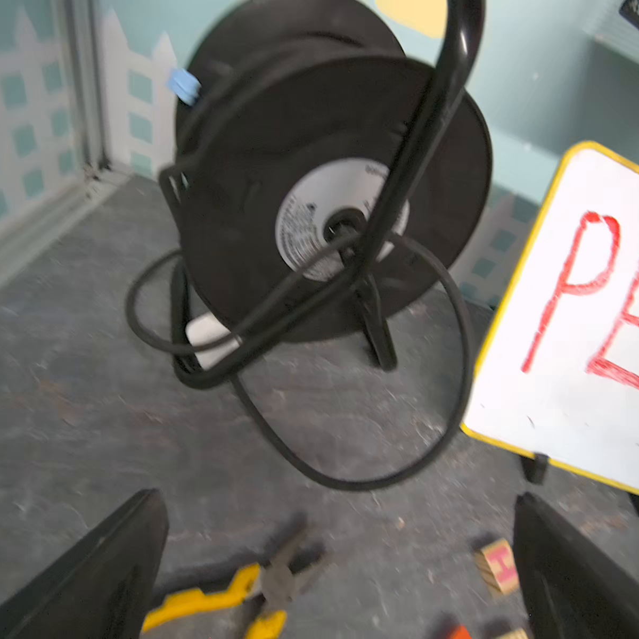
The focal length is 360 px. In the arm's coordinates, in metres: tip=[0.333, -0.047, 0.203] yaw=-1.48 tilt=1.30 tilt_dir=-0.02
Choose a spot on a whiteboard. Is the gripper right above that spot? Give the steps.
Whiteboard: at (634, 369)
Going straight down, the gripper lands at: (223, 625)
Offset right in the image ≈ 0.350 m
Offset up in the image ≈ 0.188 m
Image right, in the arm's axes = (cos(yaw), sin(yaw)) = (cos(-1.48), sin(-1.48)) = (0.091, -0.996)
Image up, in the arm's axes = (-sin(yaw), cos(yaw)) = (0.996, 0.091)
Move = offset right * image right + offset up * image up = 0.350 * (0.091, -0.996) + 0.188 * (0.996, 0.091) = (0.219, -0.331) m
New position = tip + move = (0.333, -0.047) + (0.219, -0.331) = (0.552, -0.378) m
Length of the move = sqrt(0.219^2 + (-0.331)^2) = 0.397 m
Lined up (within 0.02 m)? 0.397 >= 0.02, so no
